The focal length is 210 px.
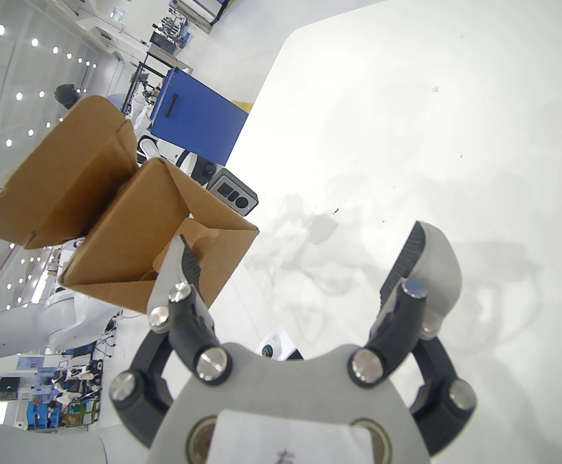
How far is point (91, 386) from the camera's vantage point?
374.3 centimetres

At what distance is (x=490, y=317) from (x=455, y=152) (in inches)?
6.98

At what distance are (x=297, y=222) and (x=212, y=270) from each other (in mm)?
241

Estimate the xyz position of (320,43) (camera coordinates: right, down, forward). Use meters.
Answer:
(0.073, -0.427, 0.481)

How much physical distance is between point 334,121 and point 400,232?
241mm

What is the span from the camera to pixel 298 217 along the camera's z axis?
1.272ft

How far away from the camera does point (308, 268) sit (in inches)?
13.53

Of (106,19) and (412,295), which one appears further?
(106,19)

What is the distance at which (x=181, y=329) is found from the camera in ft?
0.23

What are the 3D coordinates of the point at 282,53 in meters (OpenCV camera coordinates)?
(-0.022, -0.504, 0.602)

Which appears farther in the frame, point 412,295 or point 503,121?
point 503,121

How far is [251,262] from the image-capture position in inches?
17.79

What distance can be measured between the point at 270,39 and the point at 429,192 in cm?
309.5

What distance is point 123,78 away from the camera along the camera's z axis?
4.62 meters

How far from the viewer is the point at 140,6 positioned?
4.10 meters

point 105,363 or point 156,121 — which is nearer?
point 156,121

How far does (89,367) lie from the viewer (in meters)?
3.92
